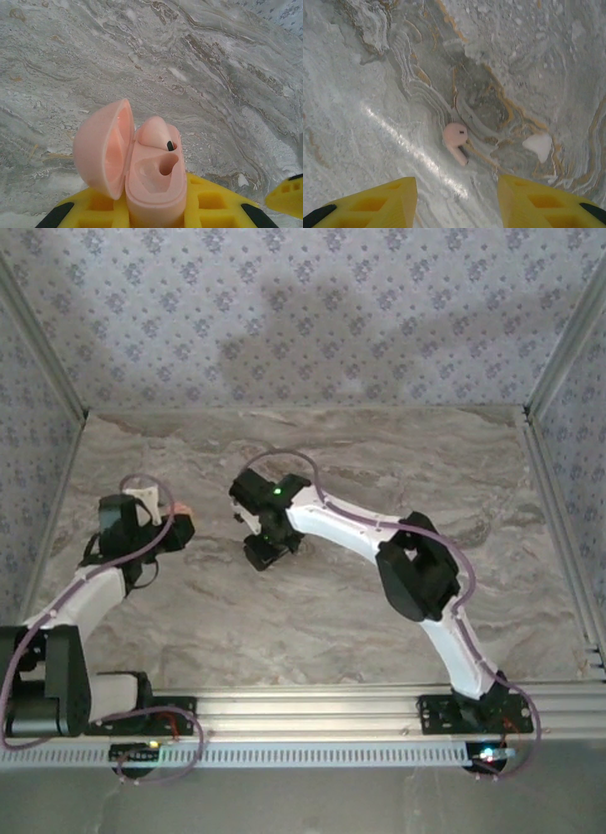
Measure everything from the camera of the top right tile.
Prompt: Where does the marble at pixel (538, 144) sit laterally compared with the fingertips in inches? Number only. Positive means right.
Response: 2.3

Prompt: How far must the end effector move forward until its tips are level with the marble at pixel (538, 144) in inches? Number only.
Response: 1.5

